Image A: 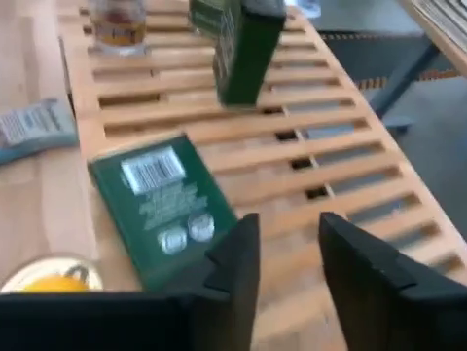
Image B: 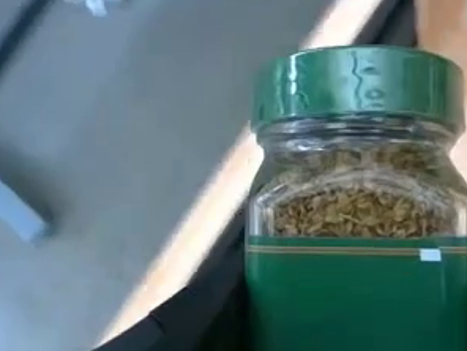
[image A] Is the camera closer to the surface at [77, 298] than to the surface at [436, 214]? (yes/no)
Yes

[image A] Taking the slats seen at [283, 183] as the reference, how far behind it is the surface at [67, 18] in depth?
Close to 4.0 centimetres.

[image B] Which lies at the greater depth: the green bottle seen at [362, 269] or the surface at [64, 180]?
It would be the surface at [64, 180].

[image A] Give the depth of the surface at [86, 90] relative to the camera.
It's about 23.7 centimetres away.

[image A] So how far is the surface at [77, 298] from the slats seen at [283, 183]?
Around 20.5 centimetres.

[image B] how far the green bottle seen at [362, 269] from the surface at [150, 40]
Looks like 127.9 centimetres.

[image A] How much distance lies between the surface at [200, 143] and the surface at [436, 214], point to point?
roughly 19.6 centimetres

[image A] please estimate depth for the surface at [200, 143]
Approximately 23.4 centimetres.

